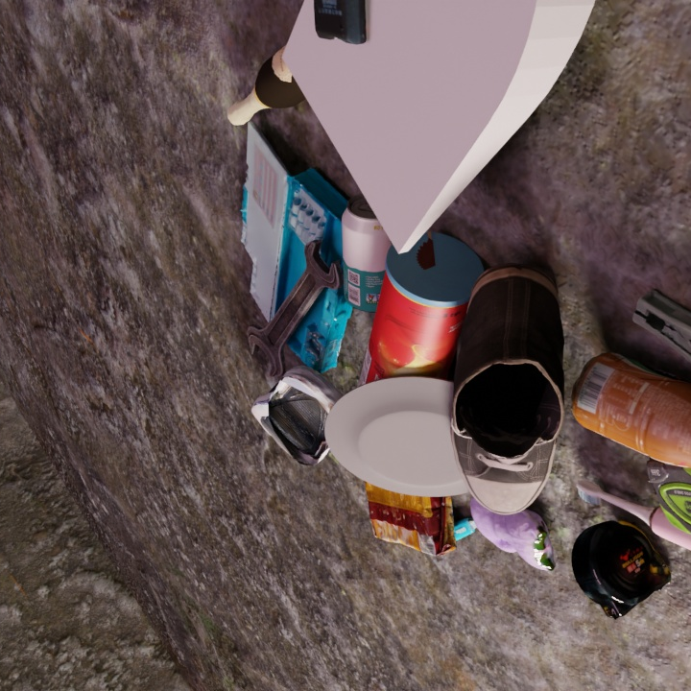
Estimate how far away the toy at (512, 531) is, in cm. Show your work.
Edge pixels: (470, 505), (552, 549)
Real size across the line of sight ≈ 9.0 cm
Apparent size = √((552 − 470)² + (549 − 505)²) = 93 px
Focal length ≈ 880 px
Depth = focal length × real size / apparent size = 880 × 9.0 / 93 = 85.2 cm
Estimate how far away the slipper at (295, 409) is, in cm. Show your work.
Edge pixels: (260, 396), (322, 460)
Real size across the line of sight ≈ 10.3 cm
Apparent size = √((322 − 260)² + (460 − 396)²) = 89 px
Depth = focal length × real size / apparent size = 880 × 10.3 / 89 = 101.8 cm
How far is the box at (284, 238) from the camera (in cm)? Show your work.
Edge pixels: (249, 124), (325, 372)
Real size across the line of sight ≈ 27.0 cm
Apparent size = √((325 − 249)² + (372 − 124)²) = 259 px
Depth = focal length × real size / apparent size = 880 × 27.0 / 259 = 91.7 cm
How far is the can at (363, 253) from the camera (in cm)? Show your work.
Edge pixels: (361, 195), (366, 311)
Real size across the line of sight ≈ 10.5 cm
Apparent size = √((366 − 361)² + (311 − 195)²) = 116 px
Depth = focal length × real size / apparent size = 880 × 10.5 / 116 = 79.7 cm
